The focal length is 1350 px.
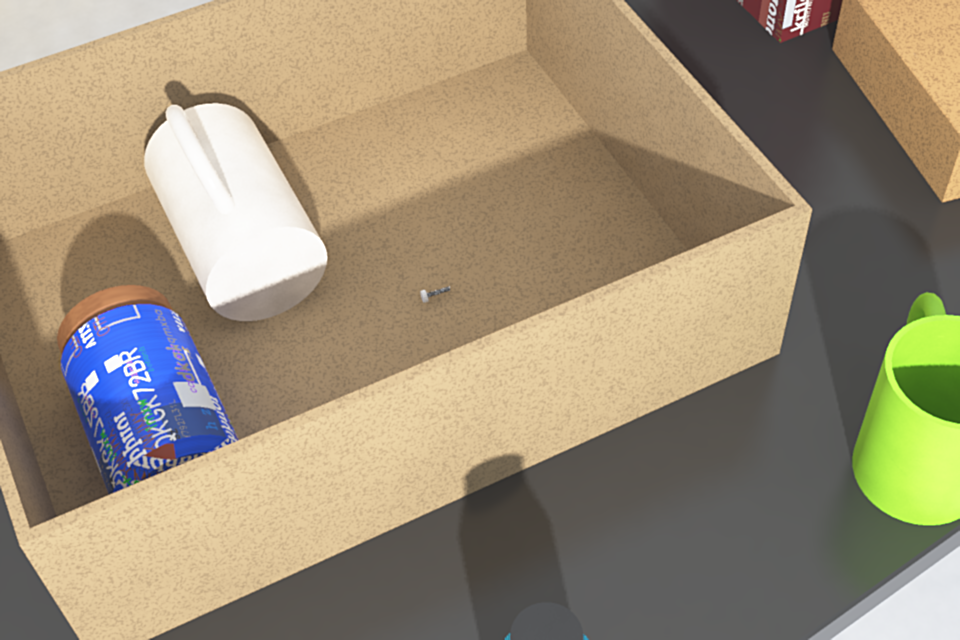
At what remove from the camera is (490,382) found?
25.36 inches

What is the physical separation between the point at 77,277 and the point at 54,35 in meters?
1.494

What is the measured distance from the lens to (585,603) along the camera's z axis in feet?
2.200

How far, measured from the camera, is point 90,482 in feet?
2.368

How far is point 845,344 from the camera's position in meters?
0.762

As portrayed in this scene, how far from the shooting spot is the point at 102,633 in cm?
64.5

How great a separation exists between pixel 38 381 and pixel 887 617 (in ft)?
3.475

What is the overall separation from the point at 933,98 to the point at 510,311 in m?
0.284

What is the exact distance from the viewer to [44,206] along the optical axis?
827mm

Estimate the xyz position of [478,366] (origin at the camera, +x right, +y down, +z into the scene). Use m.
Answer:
(-0.001, 0.022, 0.629)

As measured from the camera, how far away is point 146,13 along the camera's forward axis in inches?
86.46

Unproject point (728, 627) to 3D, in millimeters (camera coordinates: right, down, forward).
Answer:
(122, 151, 660)

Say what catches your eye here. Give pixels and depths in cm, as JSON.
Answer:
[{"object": "jar", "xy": [139, 385], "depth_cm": 67.4}]

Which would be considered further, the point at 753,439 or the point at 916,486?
the point at 753,439

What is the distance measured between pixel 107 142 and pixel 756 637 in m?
0.472

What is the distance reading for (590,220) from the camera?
2.702 ft

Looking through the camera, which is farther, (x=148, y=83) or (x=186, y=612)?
(x=148, y=83)

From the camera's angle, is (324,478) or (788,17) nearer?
(324,478)
